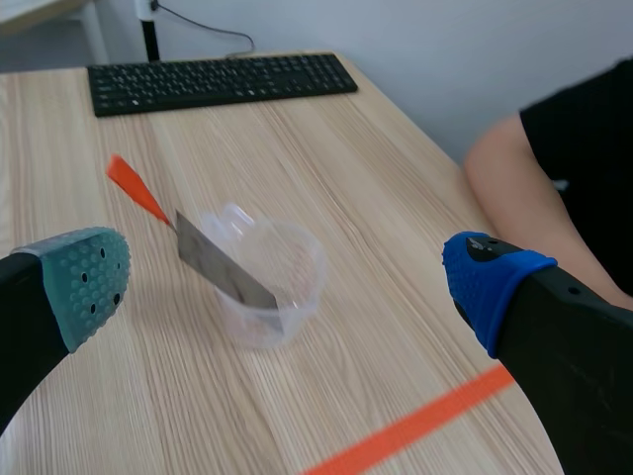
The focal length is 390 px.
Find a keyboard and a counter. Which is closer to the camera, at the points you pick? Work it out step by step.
Keyboard: pixel (219, 73), depth ≈ 62.1 cm
Counter: pixel (327, 168), depth ≈ 52.8 cm
Comparison: 52.8 < 62.1
Closer to the camera: counter
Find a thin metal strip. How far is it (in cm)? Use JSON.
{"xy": [225, 267], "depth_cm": 30.2}
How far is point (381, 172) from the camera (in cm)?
54.0
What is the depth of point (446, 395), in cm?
34.3
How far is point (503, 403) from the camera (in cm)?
34.6
